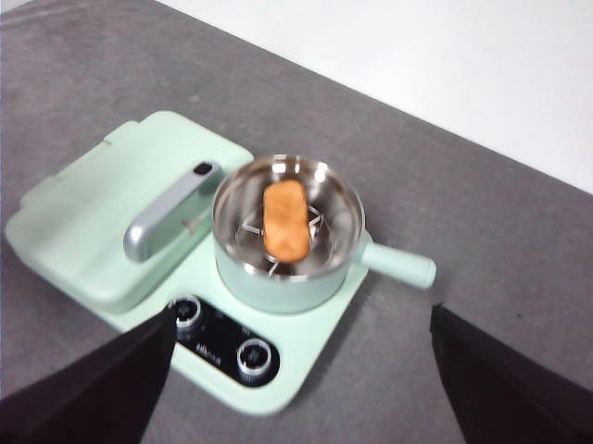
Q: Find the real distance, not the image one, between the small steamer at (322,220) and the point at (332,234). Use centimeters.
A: Around 2.1 centimeters.
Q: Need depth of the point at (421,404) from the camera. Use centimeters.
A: Around 46.6 centimeters.
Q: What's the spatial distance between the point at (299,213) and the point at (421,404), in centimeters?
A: Around 25.4 centimeters.
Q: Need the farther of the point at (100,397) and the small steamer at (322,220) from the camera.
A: The small steamer at (322,220).
